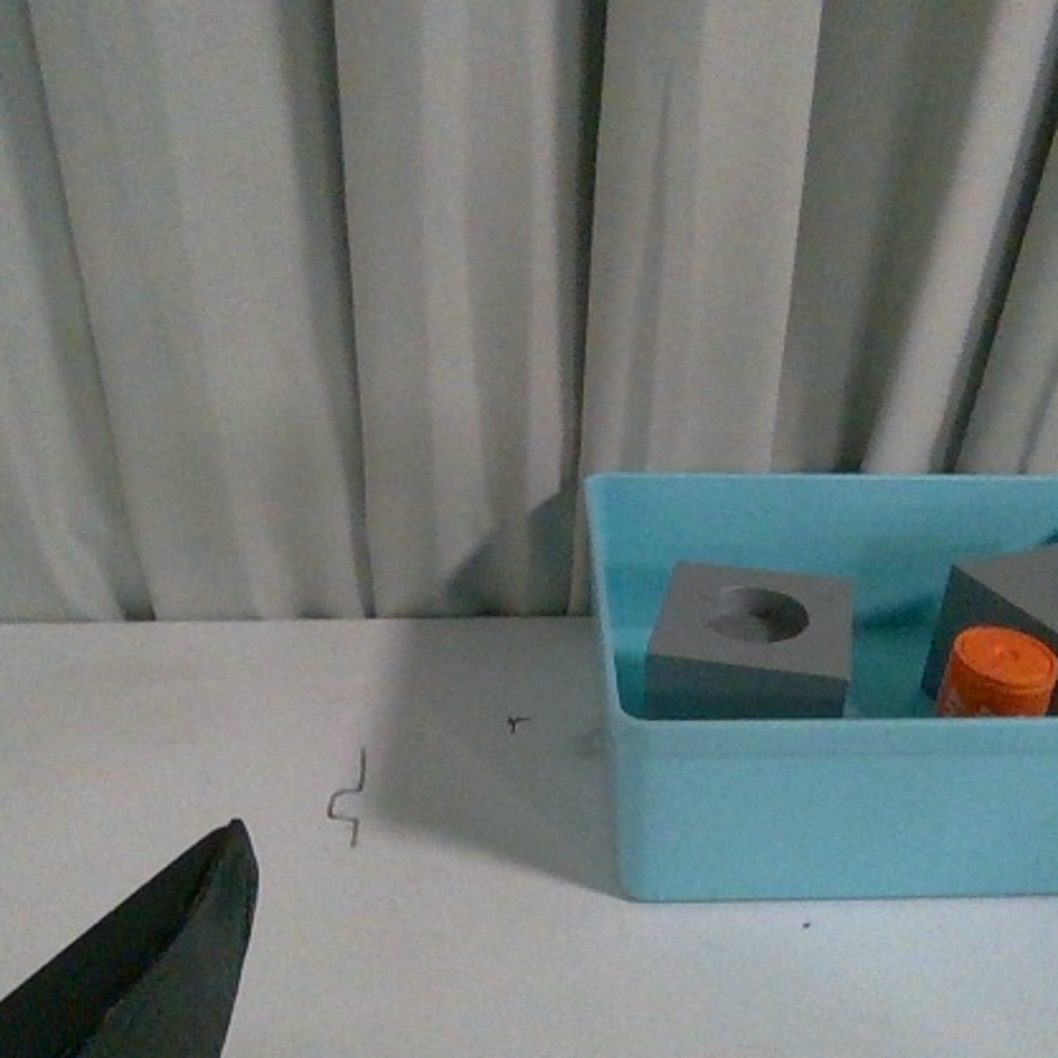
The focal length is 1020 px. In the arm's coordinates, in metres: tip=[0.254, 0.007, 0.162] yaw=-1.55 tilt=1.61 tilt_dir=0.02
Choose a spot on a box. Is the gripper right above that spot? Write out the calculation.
Box: pixel (962, 800)
Going straight down, the gripper lands: below the image
Offset right in the image ≈ 0.163 m
Offset up in the image ≈ 0.243 m
Image right, in the arm's axes = (cos(yaw), sin(yaw)) = (cos(-1.55), sin(-1.55)) = (0.021, -1.000)
Image up, in the arm's axes = (-sin(yaw), cos(yaw)) = (1.000, 0.021)
Move = offset right * image right + offset up * image up = 0.163 * (0.021, -1.000) + 0.243 * (1.000, 0.021) = (0.246, -0.158) m
New position = tip + move = (0.254, 0.007) + (0.246, -0.158) = (0.500, -0.151) m
Distance to move = sqrt(0.246^2 + (-0.158)^2) = 0.292 m
Lined up (within 0.02 m)? 0.292 >= 0.02, so no
